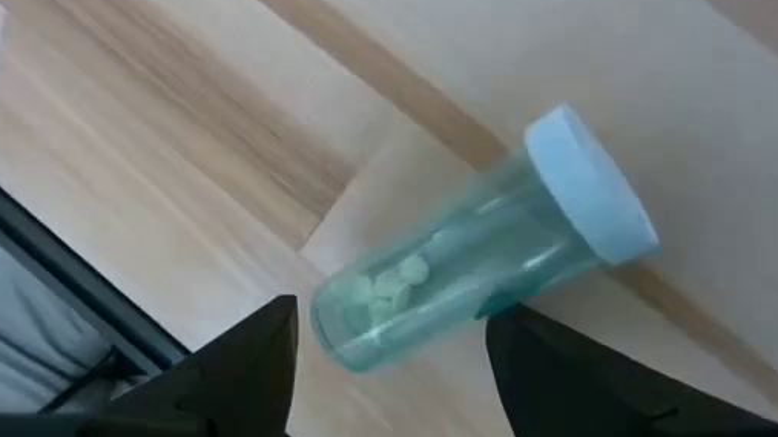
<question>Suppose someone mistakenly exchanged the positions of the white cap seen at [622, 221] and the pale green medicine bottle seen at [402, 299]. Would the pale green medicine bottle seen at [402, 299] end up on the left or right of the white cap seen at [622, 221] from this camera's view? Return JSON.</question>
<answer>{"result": "right"}</answer>
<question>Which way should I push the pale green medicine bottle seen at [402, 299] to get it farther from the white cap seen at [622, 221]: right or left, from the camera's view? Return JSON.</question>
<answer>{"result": "left"}</answer>
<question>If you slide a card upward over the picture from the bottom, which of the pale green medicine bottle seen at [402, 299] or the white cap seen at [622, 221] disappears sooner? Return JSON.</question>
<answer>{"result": "the pale green medicine bottle"}</answer>
